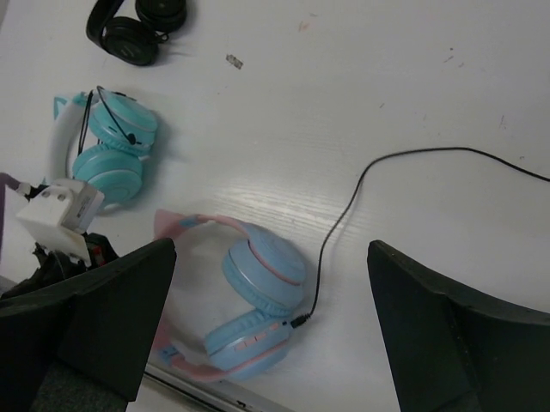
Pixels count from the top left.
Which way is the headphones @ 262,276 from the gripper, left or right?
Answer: left
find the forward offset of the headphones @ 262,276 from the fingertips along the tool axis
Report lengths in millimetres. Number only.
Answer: 71
